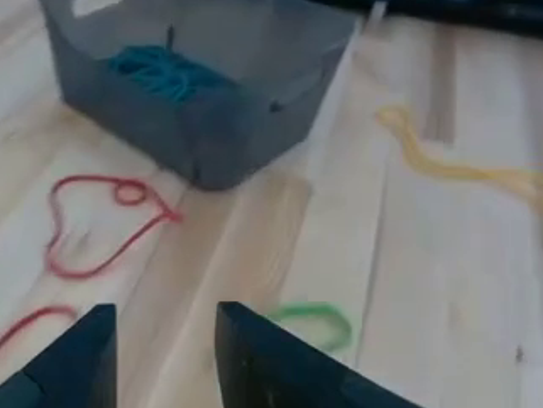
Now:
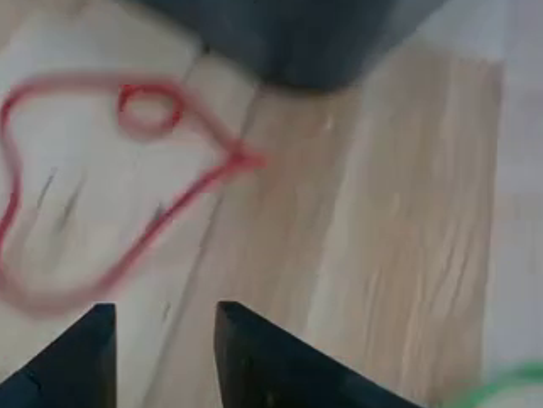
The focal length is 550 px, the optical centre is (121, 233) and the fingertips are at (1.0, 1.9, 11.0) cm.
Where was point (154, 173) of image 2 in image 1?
[131, 220]
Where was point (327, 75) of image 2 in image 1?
[221, 181]
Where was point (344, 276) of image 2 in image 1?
[219, 275]
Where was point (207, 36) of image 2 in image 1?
[161, 161]
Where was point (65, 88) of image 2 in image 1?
[87, 181]
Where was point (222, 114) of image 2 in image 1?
[167, 198]
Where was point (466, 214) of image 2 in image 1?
[282, 248]
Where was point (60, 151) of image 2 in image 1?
[83, 210]
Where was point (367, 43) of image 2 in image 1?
[237, 166]
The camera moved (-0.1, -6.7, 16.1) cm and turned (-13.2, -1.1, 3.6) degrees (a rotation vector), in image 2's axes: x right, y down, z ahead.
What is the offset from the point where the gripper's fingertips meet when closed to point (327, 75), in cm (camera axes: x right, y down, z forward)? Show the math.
In image 1: (221, 181)
Lens distortion: small
With the camera's turn undone = (221, 181) rotated by (13.2, 1.1, -3.6) degrees = (230, 40)
Disparity in x = 230 - 327 = -97 px
Pixels from centre = 230 - 121 = 109 px
Depth = (focal length * move right - pixels from centre * move ahead) / disparity = (550 * (-0.1) - 109 * 16.1) / (-97) = (-55 - 1754.9) / (-97) = -1809.9 / (-97) = 18.7 cm
Right of the camera = (x - centre x) * depth / focal length = (327 - 121) * 18.7 / 550 = 7.0 cm
Down from the camera = (y - centre y) * depth / focal length = (75 - 233) * 18.7 / 550 = -5.4 cm
Offset = (right, down, depth) - fingertips = (7.0, -5.4, 18.7) - (1.0, 1.9, 11.0) = (6.0, -7.3, 7.7) cm
Between the fingers? no
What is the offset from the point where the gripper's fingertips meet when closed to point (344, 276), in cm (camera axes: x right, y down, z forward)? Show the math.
In image 1: (219, 275)
Lens distortion: small
With the camera's turn undone = (219, 275) rotated by (13.2, 1.1, -3.6) degrees = (229, 141)
Disparity in y = 141 - 276 = -135 px
Pixels from centre = 141 - 233 = -92 px
Depth = (focal length * move down - pixels from centre * move ahead) / disparity = (550 * (-6.7) - (-92) * 16.1) / (-135) = (-3685 - (-1481.2)) / (-135) = -2203.8 / (-135) = 16.3 cm
Right of the camera = (x - centre x) * depth / focal length = (344 - 121) * 16.3 / 550 = 6.6 cm
Down from the camera = (y - centre y) * depth / focal length = (276 - 233) * 16.3 / 550 = 1.3 cm
Offset = (right, down, depth) - fingertips = (6.6, 1.3, 16.3) - (1.0, 1.9, 11.0) = (5.6, -0.6, 5.3) cm
Between the fingers? no
